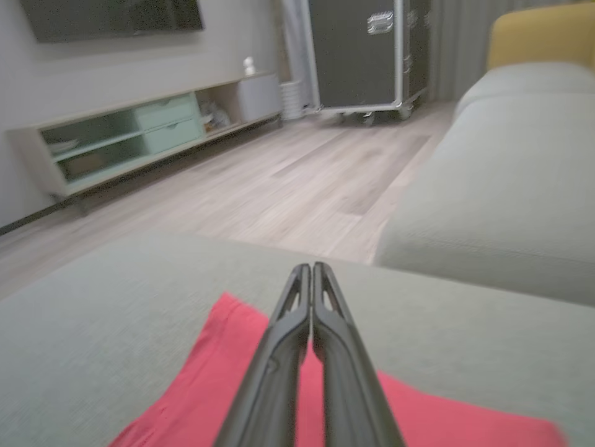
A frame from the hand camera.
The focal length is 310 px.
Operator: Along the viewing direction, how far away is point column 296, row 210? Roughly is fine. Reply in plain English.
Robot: That's 1.4 meters.
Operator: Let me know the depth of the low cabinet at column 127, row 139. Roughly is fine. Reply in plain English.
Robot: About 2.1 meters from the camera.
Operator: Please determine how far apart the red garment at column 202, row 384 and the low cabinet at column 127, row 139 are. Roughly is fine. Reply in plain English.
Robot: Around 2.3 meters, point to point.
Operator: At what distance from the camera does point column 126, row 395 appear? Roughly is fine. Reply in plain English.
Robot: That's 0.2 meters.
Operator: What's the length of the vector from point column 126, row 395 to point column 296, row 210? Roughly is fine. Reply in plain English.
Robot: Looks like 1.2 meters.
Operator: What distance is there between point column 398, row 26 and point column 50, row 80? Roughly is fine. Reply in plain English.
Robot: That's roughly 2.1 meters.
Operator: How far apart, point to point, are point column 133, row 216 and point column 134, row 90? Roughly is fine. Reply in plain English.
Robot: ~1.1 meters
